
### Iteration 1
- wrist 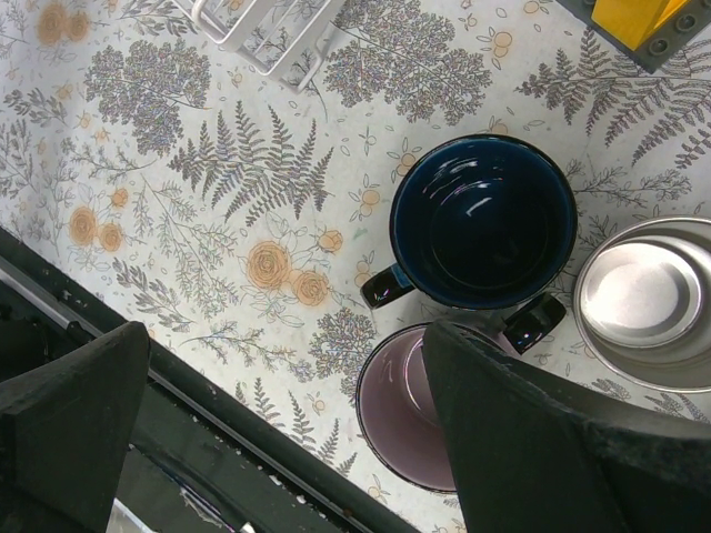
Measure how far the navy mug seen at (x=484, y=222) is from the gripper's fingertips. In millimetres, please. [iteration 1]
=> around 213 millimetres

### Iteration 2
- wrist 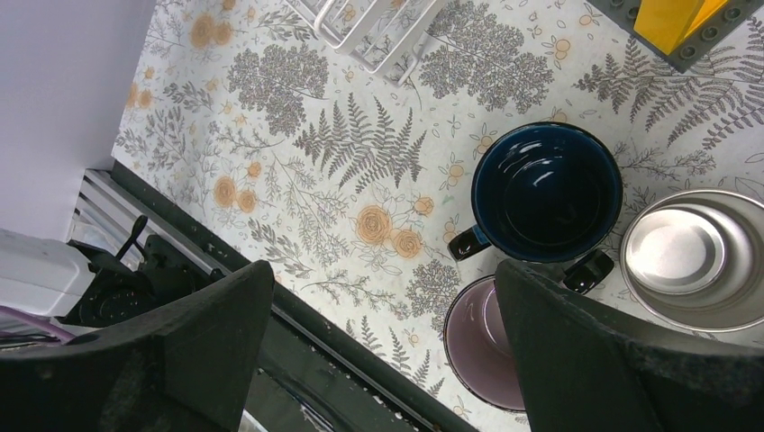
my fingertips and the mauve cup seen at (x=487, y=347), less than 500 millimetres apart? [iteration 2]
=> yes
